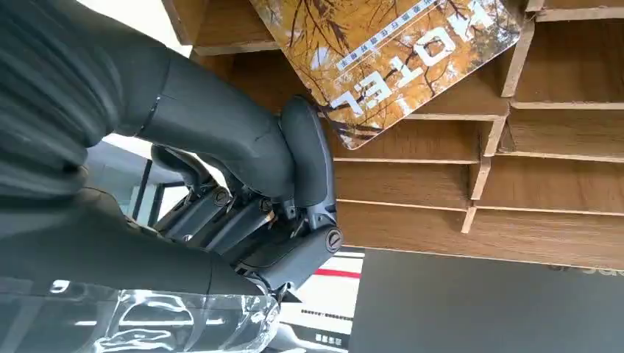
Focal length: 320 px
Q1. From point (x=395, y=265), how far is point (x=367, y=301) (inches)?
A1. 1.5

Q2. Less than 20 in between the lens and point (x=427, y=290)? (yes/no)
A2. Yes

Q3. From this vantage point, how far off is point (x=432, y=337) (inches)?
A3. 9.6

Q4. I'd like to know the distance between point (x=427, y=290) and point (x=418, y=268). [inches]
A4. 0.7

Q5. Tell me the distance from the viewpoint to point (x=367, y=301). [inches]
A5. 10.7

